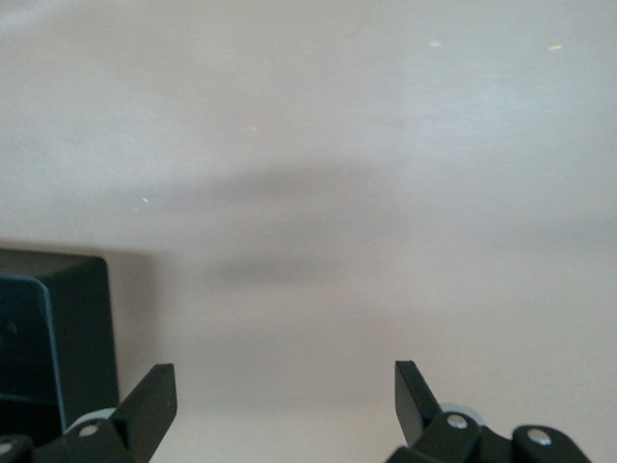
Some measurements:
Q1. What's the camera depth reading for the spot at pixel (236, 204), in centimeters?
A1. 42.0 cm.

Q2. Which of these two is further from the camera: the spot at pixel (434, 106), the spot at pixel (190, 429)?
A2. The spot at pixel (190, 429).

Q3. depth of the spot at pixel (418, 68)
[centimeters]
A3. 36.3 cm.

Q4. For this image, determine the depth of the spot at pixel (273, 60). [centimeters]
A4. 38.0 cm.

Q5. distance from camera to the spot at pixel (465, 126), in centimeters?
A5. 36.8 cm.

